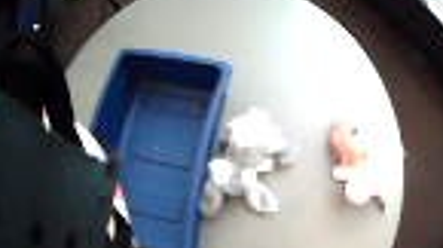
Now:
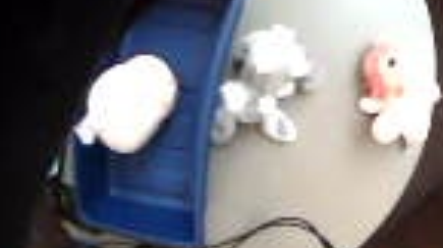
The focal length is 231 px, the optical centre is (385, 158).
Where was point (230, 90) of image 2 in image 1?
[216, 165]
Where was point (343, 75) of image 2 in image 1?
[315, 148]
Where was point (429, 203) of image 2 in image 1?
out of view
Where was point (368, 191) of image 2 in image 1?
out of view
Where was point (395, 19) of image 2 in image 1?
[355, 97]
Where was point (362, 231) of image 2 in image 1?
out of view
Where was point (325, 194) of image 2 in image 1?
out of view
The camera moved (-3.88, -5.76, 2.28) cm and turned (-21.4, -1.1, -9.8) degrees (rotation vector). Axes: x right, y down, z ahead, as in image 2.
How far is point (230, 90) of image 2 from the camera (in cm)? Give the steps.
In image 1: (216, 165)
Lens distortion: too large to triangulate
Estimated depth ~ 26.8 cm
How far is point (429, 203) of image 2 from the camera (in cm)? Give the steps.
In image 1: out of view, so can't triangulate
Estimated depth ~ 108.6 cm
